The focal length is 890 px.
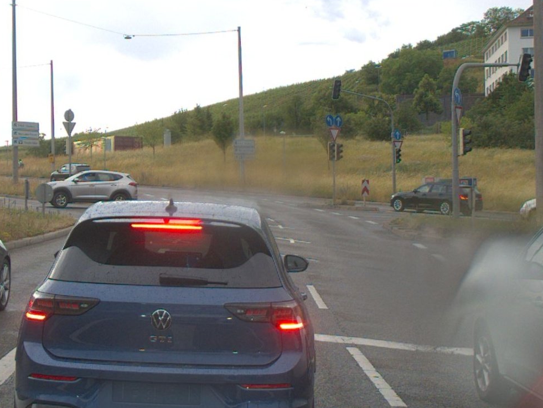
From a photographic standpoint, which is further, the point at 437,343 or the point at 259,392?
the point at 437,343

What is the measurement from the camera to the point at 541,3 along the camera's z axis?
2867cm

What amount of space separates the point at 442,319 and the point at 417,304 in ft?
4.92

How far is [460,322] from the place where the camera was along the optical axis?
459 inches

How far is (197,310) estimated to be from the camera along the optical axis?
4713 millimetres

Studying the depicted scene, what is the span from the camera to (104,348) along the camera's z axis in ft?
15.3

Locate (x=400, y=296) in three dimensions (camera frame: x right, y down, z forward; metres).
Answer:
(2.05, 1.41, 14.62)

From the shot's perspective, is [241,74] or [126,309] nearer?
[126,309]

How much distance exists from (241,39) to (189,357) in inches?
2545

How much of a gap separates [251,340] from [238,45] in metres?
64.5

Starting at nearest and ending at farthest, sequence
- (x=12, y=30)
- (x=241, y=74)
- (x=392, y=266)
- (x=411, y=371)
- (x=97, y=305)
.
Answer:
(x=97, y=305) < (x=411, y=371) < (x=392, y=266) < (x=12, y=30) < (x=241, y=74)

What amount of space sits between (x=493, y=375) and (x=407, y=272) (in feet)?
36.7

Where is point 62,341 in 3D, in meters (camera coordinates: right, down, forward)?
(-1.10, 0.69, 4.65)

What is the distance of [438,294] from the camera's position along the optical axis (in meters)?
14.8

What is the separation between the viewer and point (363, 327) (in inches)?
428

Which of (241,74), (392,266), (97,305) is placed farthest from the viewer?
(241,74)

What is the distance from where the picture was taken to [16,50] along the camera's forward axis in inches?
2238

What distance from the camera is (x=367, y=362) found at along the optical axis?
27.9 feet

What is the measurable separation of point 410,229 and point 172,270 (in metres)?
23.6

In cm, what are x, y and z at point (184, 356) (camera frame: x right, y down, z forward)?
(-46, 76, 468)

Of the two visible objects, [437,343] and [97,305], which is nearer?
[97,305]

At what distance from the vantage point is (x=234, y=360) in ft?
15.5

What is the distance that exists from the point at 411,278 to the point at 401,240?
365 inches
